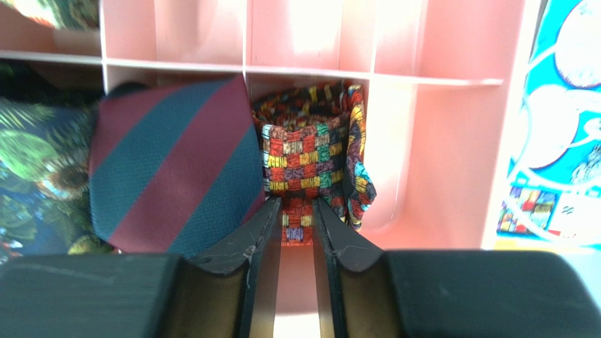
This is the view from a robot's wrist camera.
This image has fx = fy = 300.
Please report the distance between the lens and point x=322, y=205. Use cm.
12.3cm.
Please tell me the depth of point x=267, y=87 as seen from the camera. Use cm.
18.5cm.
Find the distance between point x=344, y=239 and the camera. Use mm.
89mm.
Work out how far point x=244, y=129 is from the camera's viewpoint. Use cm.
13.1cm.
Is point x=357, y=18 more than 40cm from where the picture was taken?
No.
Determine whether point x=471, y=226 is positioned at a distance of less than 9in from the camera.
Yes.
